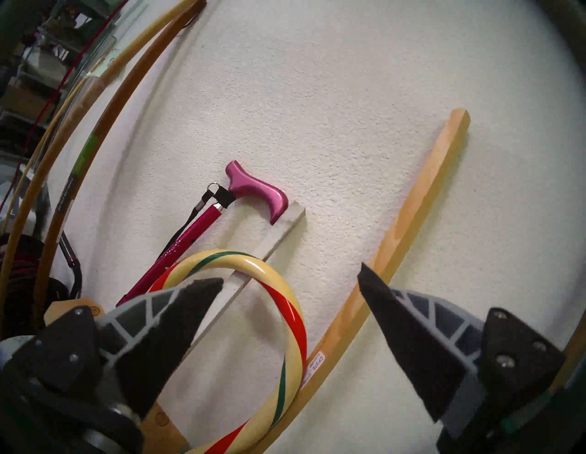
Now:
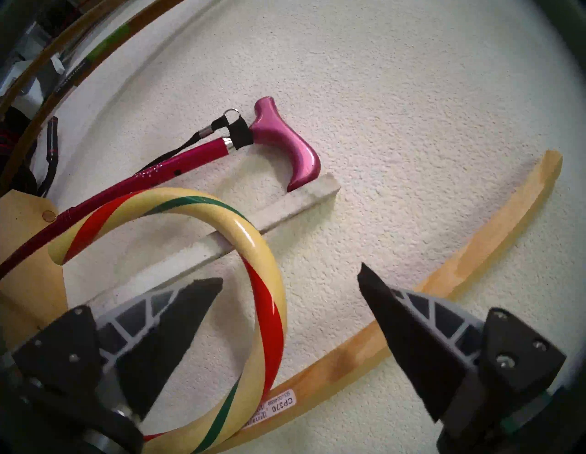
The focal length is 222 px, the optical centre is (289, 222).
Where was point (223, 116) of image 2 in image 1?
[208, 190]
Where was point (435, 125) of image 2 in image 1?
[356, 135]
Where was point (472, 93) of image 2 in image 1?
[376, 94]
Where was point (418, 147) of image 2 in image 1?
[349, 156]
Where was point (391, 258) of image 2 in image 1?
[358, 242]
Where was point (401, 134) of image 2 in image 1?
[334, 152]
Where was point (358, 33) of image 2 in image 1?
[277, 82]
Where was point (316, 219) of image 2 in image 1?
[299, 234]
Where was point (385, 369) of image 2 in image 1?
hidden
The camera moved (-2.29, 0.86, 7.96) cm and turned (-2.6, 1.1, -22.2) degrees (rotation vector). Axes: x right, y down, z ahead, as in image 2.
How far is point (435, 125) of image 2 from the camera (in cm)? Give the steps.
Match in image 1: (356, 135)
Lens distortion: too large to triangulate
Estimated depth: about 19.9 cm
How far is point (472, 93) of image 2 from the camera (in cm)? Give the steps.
Match in image 1: (376, 94)
Lens distortion: too large to triangulate
Estimated depth: about 19.3 cm
